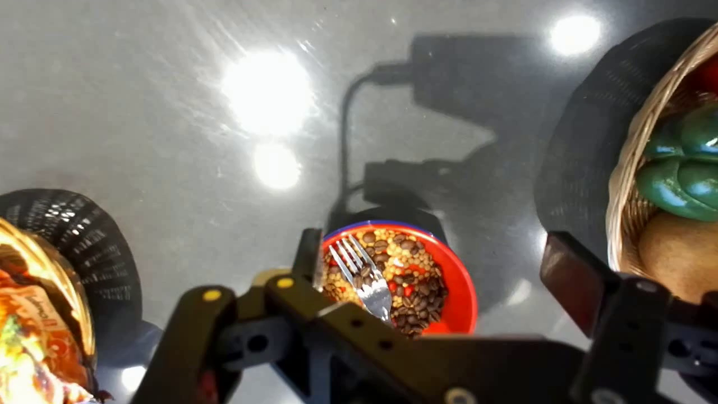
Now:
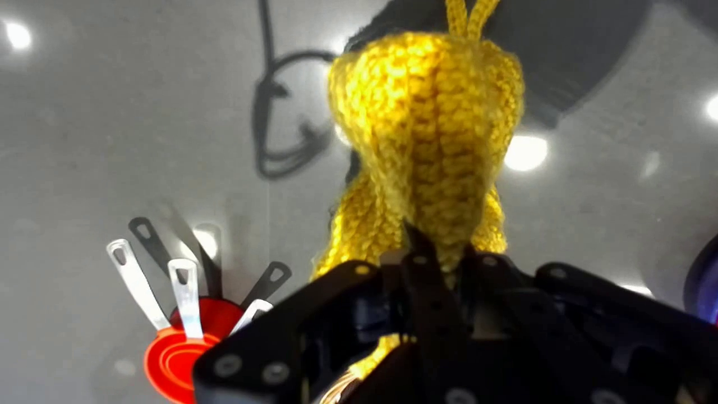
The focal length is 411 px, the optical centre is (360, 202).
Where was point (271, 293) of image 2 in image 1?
out of view
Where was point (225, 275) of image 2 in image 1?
out of view
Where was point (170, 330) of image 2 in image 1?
out of view
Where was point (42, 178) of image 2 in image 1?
out of view
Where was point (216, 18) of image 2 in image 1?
out of view
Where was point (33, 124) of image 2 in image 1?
out of view
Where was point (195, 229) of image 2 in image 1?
out of view
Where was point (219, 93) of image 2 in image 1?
out of view
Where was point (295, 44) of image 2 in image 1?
out of view
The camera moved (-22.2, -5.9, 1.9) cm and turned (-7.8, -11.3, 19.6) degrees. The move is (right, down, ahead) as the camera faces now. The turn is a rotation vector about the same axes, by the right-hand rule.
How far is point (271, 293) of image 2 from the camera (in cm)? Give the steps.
Match in image 1: out of view, so can't triangulate
Depth ≈ 36.6 cm
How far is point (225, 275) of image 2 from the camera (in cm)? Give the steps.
Match in image 1: out of view, so can't triangulate
Depth ≈ 36.2 cm
